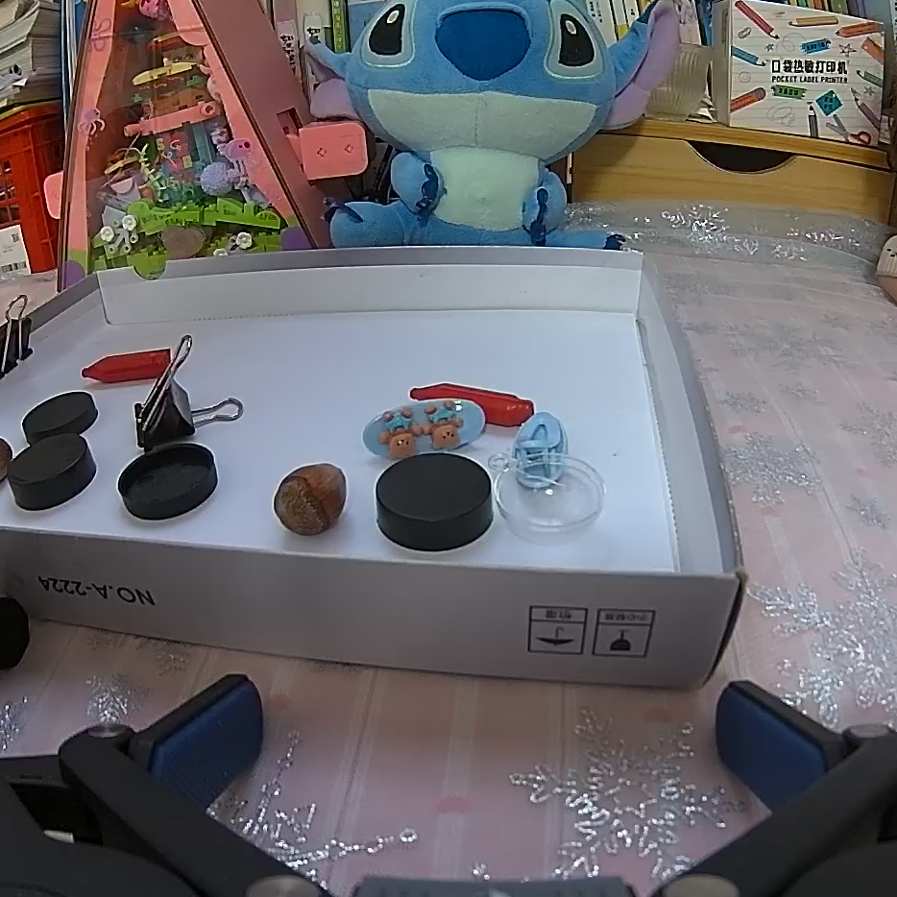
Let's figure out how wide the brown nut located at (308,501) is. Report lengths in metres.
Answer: 0.021 metres wide.
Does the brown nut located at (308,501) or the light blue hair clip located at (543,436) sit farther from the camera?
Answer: It would be the light blue hair clip.
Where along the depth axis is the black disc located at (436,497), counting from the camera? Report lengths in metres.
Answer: 0.203 metres.
